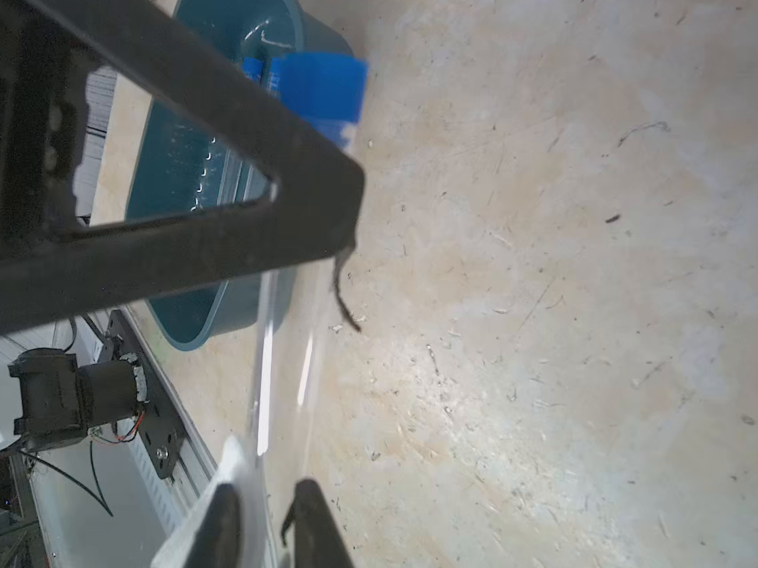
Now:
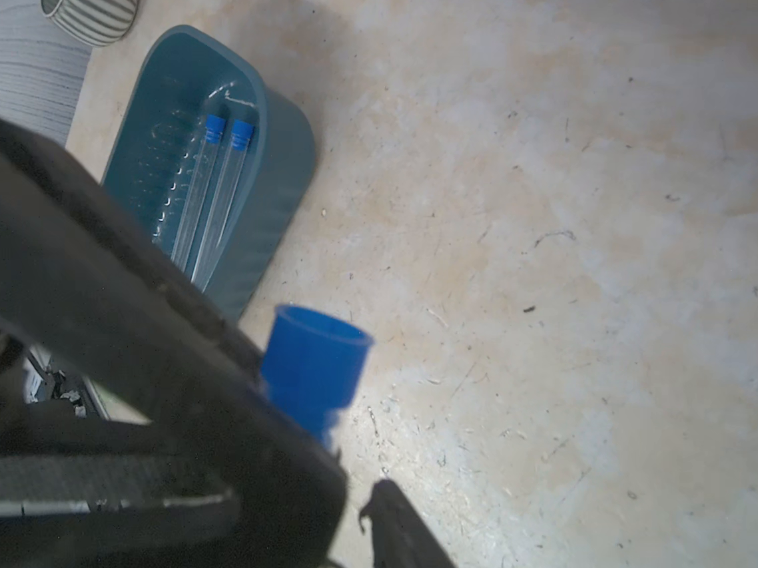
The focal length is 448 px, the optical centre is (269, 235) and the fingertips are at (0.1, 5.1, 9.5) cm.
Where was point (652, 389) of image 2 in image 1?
out of view
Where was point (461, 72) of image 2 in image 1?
out of view
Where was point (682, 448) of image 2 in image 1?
out of view
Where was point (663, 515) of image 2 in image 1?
out of view
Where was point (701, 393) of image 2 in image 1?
out of view
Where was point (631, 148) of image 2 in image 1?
[744, 9]
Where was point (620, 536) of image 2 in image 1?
[733, 467]
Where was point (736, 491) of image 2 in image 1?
out of view
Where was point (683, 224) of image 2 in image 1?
out of view
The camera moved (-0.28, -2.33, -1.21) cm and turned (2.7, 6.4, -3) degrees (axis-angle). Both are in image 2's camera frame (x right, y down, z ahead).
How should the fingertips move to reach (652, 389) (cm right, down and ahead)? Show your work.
In image 1: out of view, so can't triangulate
Estimated depth ~ 18.1 cm
Right of the camera ~ 15.5 cm
Down from the camera ~ 5.8 cm
Offset = (right, down, depth) - fingertips = (15.5, 5.8, 18.1) - (0.1, 5.1, 9.5) = (15.4, 0.7, 8.6) cm
Between the fingers? no
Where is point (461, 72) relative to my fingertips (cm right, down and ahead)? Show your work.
In image 1: out of view, so can't triangulate
Estimated depth ~ 24.2 cm
Right of the camera ~ 10.4 cm
Down from the camera ~ -8.2 cm
Offset = (right, down, depth) - fingertips = (10.4, -8.2, 24.2) - (0.1, 5.1, 9.5) = (10.3, -13.3, 14.7) cm
Between the fingers? no
